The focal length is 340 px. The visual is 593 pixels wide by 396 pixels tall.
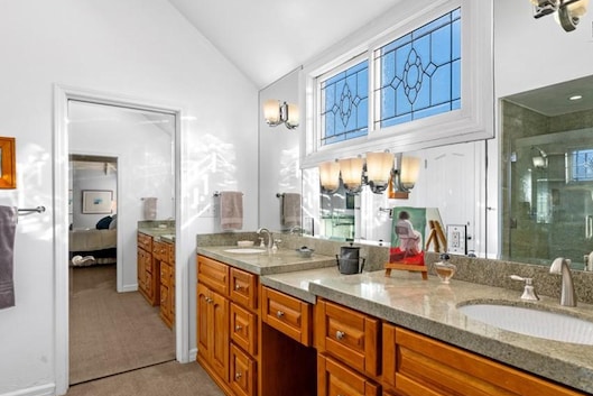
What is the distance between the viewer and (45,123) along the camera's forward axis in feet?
7.58

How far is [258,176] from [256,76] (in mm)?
883

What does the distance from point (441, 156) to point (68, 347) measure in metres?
2.72

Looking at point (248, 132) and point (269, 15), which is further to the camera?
point (248, 132)

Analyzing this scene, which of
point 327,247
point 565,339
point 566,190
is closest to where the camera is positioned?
point 565,339

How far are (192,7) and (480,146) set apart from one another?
2.35 metres

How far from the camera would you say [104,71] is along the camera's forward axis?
2526mm

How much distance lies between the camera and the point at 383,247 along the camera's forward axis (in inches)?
77.7

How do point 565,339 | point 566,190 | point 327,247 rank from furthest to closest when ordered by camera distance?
point 327,247
point 566,190
point 565,339

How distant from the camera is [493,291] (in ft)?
4.49

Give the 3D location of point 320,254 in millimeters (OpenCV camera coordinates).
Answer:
(168, 403, 2448)

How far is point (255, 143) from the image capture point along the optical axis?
3206mm

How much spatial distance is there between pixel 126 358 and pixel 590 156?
308cm

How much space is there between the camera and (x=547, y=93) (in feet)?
4.47

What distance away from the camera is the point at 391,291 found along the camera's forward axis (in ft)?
4.35

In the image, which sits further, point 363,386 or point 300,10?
point 300,10

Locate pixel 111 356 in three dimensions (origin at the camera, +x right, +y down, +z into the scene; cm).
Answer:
(-142, 122, 260)

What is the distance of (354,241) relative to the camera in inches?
86.8

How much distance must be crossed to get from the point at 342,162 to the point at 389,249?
645mm

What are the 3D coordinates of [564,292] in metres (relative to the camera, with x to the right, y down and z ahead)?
(0.90, 0.32, 1.15)

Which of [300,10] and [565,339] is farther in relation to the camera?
[300,10]

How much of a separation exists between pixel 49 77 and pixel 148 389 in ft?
7.22

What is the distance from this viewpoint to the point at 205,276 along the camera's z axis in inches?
102
